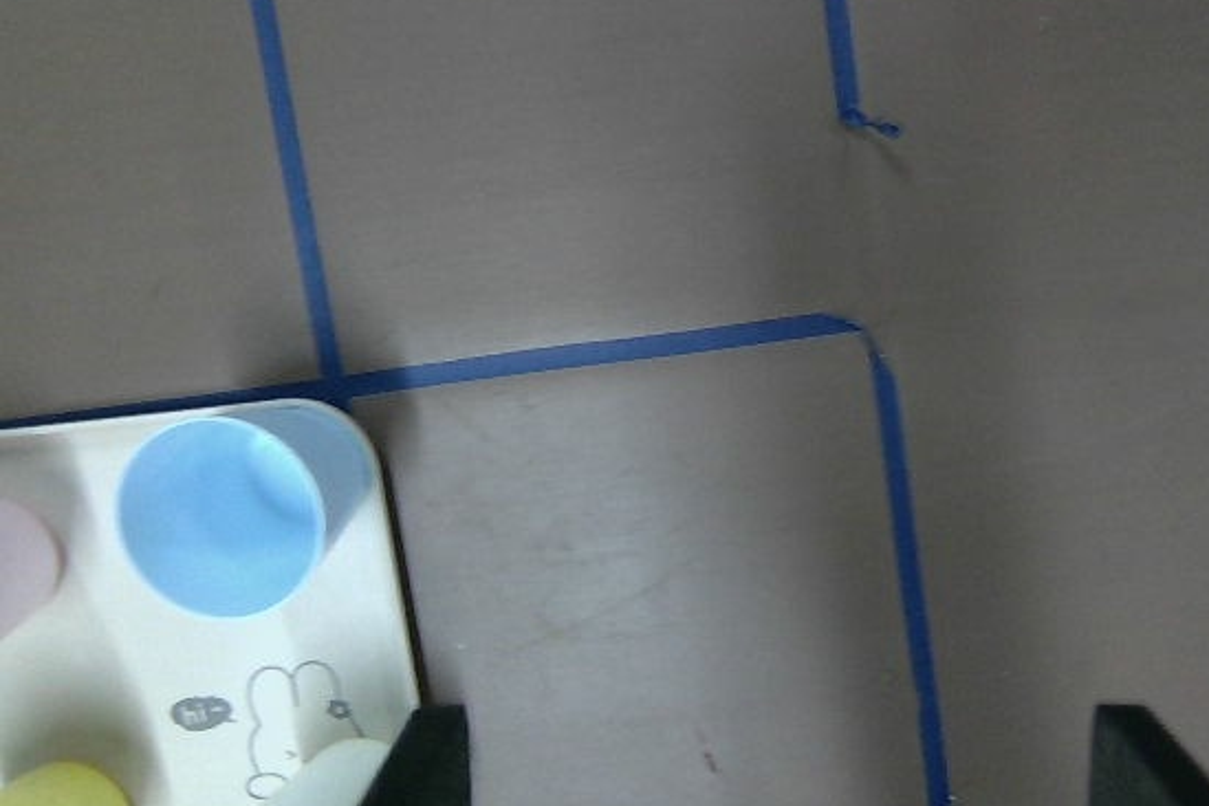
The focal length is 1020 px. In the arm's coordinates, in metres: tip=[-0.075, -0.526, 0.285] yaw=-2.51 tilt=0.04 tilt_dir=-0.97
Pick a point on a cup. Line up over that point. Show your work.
Cup: pixel (236, 498)
Where the gripper would land: (743, 442)
Offset right in the image ≈ -0.220 m
Offset up in the image ≈ -0.018 m
Image right, in the arm's axes = (cos(yaw), sin(yaw)) = (cos(-2.51), sin(-2.51)) = (-0.807, -0.590)
Image up, in the arm's axes = (-sin(yaw), cos(yaw)) = (0.590, -0.807)
Move = offset right * image right + offset up * image up = -0.220 * (-0.807, -0.590) + (-0.018) * (0.590, -0.807) = (0.167, 0.144) m
Target = tip + move = (-0.075, -0.526) + (0.167, 0.144) = (0.092, -0.382) m
Length of the move = sqrt(0.167^2 + 0.144^2) = 0.221 m
Lined up before moving (within 0.02 m)? 0.221 >= 0.02, so no
